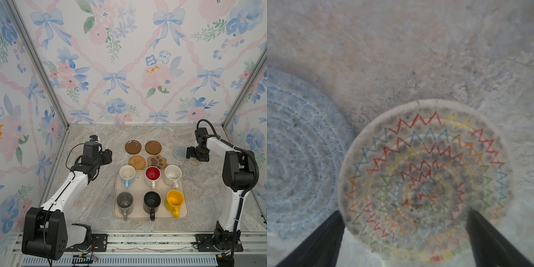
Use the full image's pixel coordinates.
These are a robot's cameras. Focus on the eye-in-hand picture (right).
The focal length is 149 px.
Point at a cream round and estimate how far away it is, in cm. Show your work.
Location: (425, 176)
Opposite edges: (359, 240), (488, 121)
Apparent size = √((488 − 359)² + (240 − 121)²) = 176 px
Real size ≈ 10.9 cm
Depth = focal length × real size / apparent size = 149 × 10.9 / 176 = 9.2 cm
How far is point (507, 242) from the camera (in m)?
0.066
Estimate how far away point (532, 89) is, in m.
0.082
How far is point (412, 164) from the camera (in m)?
0.088
